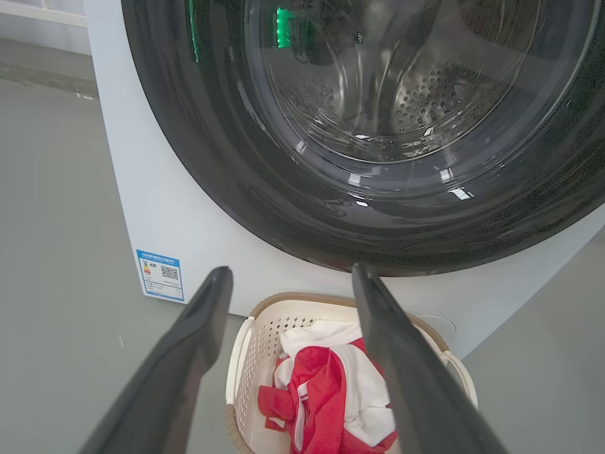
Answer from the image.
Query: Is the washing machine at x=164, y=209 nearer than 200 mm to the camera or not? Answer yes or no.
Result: No
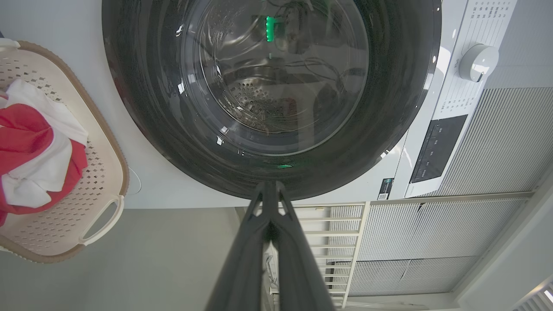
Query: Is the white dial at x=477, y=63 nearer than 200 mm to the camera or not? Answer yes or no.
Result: No
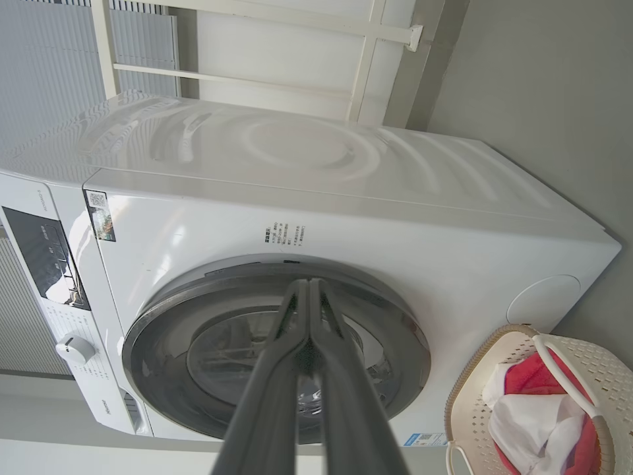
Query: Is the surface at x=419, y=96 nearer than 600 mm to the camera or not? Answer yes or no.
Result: No
